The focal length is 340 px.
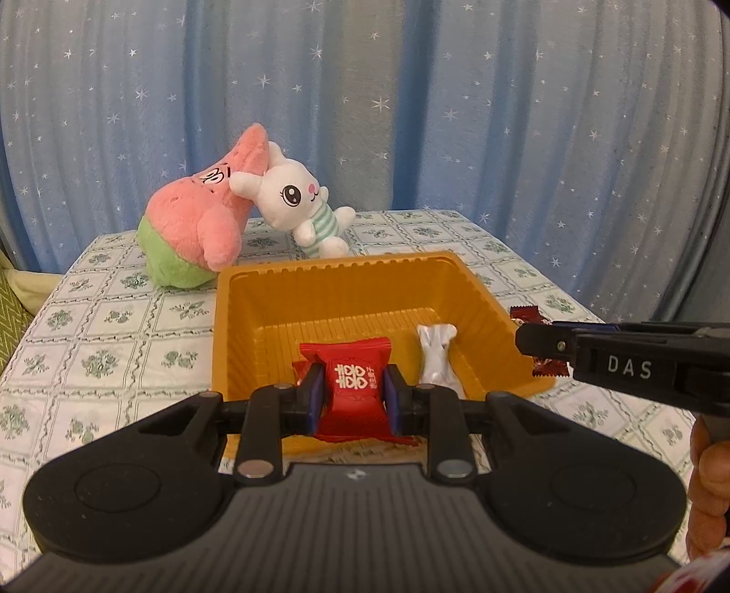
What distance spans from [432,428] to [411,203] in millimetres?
762

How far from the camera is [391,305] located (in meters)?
0.400

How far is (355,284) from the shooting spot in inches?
14.82

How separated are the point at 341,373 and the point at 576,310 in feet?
1.475

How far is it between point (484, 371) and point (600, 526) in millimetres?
302

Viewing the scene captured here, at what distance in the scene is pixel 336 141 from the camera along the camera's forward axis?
2.154ft

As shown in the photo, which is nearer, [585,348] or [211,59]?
[585,348]

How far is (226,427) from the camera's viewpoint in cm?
8.8

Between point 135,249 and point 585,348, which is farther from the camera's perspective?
point 135,249

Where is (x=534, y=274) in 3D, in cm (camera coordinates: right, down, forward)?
(29.8, -2.3, 51.0)

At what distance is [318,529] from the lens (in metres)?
0.045

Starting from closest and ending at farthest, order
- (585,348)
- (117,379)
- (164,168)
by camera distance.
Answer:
(585,348), (117,379), (164,168)

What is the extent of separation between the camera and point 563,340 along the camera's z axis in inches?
5.85

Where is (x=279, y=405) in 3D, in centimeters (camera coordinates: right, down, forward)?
(-2.1, 3.3, 9.0)

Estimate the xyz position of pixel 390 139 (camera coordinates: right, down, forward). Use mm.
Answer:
(68, -293, 621)

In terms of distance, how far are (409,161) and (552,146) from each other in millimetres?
373

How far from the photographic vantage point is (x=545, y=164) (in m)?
0.720

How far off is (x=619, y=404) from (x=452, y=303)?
24.5 centimetres

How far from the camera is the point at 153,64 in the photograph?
21.44 inches

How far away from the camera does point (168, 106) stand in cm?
61.8

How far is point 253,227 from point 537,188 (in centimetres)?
68.8

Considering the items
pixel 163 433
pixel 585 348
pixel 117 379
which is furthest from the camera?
pixel 117 379

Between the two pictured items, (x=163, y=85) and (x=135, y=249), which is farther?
(x=163, y=85)
